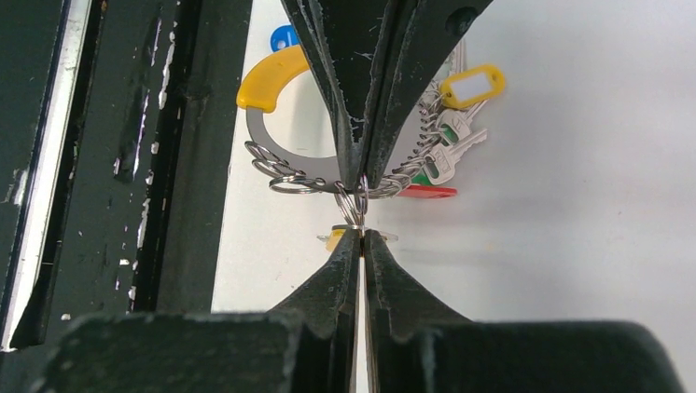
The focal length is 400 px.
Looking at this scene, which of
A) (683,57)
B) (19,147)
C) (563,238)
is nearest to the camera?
(19,147)

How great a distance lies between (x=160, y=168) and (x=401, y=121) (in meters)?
0.168

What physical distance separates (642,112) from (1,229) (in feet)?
1.329

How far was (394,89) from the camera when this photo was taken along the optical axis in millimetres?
112

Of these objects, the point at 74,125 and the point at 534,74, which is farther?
the point at 534,74

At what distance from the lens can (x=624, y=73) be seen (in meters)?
0.278

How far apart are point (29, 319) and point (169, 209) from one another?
0.086m

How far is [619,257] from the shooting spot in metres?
0.261

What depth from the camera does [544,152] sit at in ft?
0.864

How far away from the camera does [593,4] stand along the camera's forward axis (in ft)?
0.924

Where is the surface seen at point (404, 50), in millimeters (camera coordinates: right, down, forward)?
(14, -37, 101)

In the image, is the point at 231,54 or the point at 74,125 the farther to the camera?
the point at 231,54

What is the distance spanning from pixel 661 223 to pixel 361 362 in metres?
0.287

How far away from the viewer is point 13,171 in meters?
0.220

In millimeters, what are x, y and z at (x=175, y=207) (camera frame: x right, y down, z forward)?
(-103, 6, 245)

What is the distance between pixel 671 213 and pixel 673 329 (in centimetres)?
7.9

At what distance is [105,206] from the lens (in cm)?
22.6

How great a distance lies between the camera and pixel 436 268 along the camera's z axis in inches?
9.67

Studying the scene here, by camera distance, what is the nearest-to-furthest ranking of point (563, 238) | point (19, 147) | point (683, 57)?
point (19, 147) < point (563, 238) < point (683, 57)

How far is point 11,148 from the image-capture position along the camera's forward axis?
22.1 centimetres

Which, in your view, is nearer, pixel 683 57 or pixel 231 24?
pixel 231 24

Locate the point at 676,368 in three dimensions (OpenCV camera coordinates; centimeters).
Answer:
(22.0, 11.5, 25.7)
